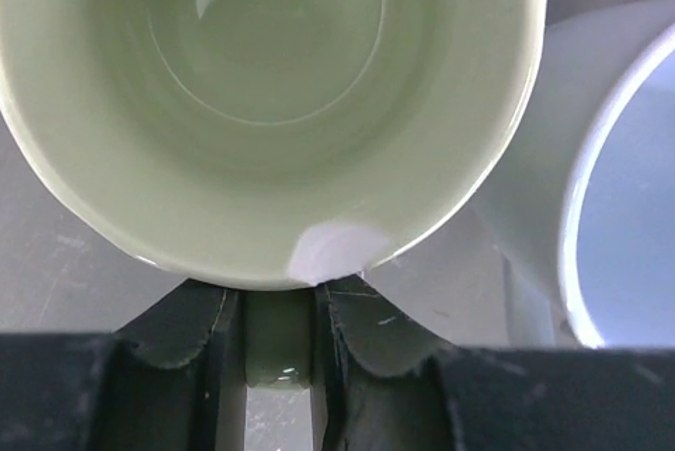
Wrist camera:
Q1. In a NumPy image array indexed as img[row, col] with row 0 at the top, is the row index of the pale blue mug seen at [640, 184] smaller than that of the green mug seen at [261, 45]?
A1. no

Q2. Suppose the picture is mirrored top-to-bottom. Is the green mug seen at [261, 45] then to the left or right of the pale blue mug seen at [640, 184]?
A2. left

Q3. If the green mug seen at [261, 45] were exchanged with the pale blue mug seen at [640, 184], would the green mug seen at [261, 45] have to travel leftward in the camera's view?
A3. no

